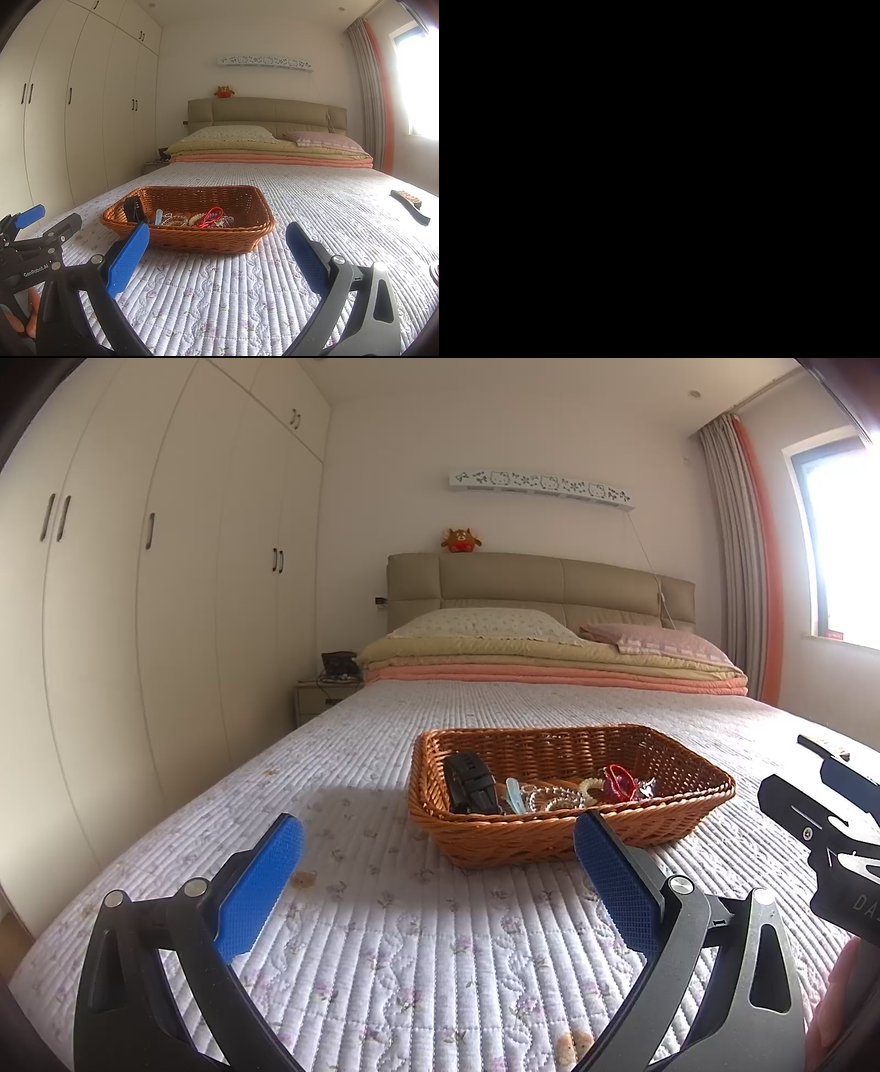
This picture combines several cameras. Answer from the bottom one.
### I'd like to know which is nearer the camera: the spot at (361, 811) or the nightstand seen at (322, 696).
Closer: the spot at (361, 811)

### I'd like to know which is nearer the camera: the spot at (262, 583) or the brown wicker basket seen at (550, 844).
Closer: the brown wicker basket seen at (550, 844)

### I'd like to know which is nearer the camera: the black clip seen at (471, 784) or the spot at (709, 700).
Closer: the black clip seen at (471, 784)

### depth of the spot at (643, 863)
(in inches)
Its depth is about 2.8 in.

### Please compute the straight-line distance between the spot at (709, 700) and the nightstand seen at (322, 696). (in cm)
They're about 181.5 cm apart.

